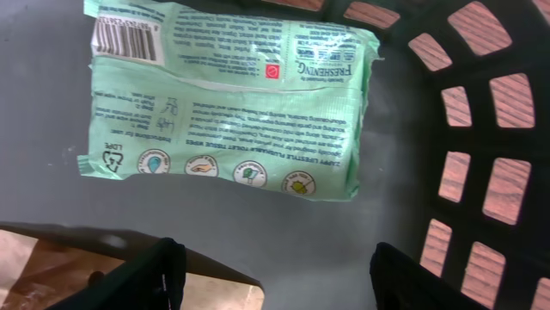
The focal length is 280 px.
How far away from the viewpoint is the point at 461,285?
104 mm

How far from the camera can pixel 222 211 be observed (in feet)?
0.453

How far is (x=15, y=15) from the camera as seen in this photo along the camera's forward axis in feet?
0.395

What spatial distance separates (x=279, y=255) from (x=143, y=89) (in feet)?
0.324

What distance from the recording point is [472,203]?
105mm

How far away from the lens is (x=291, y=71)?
107 mm

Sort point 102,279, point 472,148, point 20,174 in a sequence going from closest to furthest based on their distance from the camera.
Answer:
point 102,279 → point 472,148 → point 20,174

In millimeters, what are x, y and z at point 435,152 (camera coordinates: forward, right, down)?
(127, 73, -1)

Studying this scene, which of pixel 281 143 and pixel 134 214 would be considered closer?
pixel 281 143

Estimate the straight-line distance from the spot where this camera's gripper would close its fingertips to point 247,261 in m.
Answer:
0.052

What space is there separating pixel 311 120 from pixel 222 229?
7.2cm

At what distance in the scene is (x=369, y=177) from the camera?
0.452 ft

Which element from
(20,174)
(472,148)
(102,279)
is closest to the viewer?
(102,279)

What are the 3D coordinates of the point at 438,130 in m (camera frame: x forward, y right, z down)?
(0.124, 0.073, -0.011)

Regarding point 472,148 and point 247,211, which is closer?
point 472,148

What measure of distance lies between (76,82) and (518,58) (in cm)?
16.8

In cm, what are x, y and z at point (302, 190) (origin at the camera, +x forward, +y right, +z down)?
(10.9, 1.0, 1.4)

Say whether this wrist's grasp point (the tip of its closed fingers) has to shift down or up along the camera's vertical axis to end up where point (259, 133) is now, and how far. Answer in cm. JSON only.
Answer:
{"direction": "up", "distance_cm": 4.2}

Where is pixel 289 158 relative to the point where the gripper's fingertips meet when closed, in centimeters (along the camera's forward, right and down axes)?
(1.3, 0.6, -3.3)

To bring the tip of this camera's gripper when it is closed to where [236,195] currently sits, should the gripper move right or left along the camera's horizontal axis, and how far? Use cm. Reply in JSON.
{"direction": "left", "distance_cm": 1.8}

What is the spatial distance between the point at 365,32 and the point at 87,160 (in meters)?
0.125

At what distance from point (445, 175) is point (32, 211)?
19.2cm

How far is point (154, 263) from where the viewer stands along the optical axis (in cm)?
7.7

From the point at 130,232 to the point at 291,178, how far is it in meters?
0.088

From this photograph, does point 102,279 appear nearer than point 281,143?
Yes

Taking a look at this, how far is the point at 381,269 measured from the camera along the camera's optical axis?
0.291 ft

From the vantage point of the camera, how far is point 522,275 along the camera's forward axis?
83 mm
